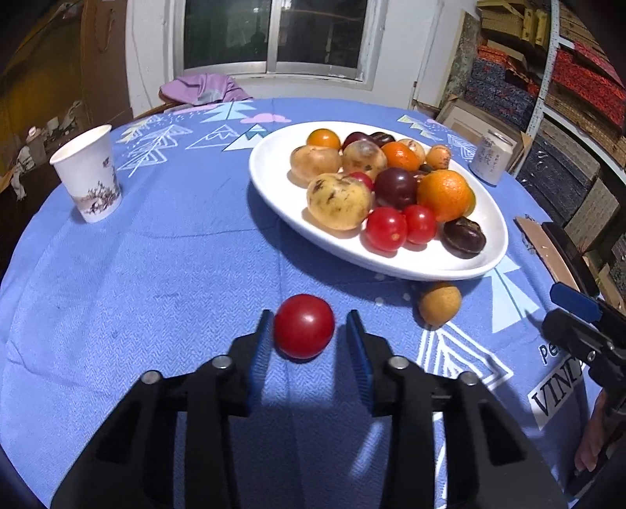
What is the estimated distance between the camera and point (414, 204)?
0.544 ft

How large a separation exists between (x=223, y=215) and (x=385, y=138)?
20.4 cm

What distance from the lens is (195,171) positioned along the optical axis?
23.7 centimetres

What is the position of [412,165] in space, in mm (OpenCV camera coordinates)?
(107, -96, 221)

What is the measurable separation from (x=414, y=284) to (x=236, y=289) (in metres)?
0.123

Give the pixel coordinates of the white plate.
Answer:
(274, 188)

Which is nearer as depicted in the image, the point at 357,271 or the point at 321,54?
the point at 357,271

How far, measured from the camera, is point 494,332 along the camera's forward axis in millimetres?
139

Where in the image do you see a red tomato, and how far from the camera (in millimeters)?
(304,327), 108 millimeters

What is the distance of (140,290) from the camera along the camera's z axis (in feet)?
0.440

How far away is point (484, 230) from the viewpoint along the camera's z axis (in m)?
0.194

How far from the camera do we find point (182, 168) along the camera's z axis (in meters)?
0.241

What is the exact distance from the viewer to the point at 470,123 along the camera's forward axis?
1002 mm

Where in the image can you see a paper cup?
(88, 172)

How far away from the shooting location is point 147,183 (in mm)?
219

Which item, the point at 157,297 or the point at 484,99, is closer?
the point at 157,297

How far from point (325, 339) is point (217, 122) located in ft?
1.329

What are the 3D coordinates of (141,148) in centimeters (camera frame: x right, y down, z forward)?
(-26.7, -17.5, 28.5)

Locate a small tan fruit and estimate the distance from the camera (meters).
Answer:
(439, 304), 0.128 meters

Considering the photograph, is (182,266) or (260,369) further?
(182,266)

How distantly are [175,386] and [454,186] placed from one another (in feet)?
0.679
